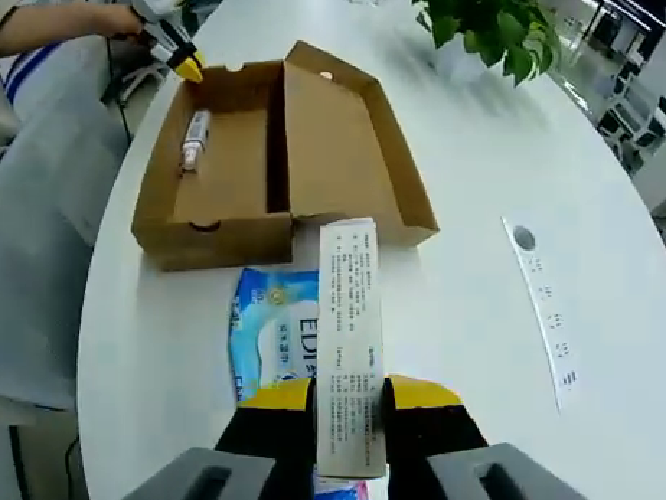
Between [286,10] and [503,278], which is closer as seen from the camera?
[503,278]

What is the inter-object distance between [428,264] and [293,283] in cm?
16.4

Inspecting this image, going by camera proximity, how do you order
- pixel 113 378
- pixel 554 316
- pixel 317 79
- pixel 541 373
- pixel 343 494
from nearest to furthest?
pixel 343 494 < pixel 113 378 < pixel 541 373 < pixel 554 316 < pixel 317 79

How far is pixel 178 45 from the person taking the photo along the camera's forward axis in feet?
1.064

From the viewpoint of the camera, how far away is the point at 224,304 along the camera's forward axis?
0.989 ft

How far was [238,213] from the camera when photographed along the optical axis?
0.353 m

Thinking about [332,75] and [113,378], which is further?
[332,75]

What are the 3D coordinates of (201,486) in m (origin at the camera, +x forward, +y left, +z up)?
(0.048, 0.031, -0.053)

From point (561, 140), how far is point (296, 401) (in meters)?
0.778

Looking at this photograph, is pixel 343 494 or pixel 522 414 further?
pixel 522 414

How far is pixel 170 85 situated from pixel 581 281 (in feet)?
2.727

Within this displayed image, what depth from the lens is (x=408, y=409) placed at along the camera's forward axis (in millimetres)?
82

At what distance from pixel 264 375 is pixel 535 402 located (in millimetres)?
306

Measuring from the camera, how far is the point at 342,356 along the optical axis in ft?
0.385

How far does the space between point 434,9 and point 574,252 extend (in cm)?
54.3

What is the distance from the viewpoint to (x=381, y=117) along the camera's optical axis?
1.388 feet

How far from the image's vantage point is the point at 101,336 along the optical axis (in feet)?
0.863

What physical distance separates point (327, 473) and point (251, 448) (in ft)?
0.162

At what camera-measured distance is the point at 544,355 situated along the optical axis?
0.296 meters

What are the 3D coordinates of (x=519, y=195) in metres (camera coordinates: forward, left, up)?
(0.422, -0.303, 0.089)

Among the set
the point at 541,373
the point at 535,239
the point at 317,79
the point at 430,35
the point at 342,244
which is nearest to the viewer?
the point at 342,244

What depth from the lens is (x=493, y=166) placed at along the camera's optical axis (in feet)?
1.468

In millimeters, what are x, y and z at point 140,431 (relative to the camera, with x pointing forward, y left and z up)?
(222, 199, -185)
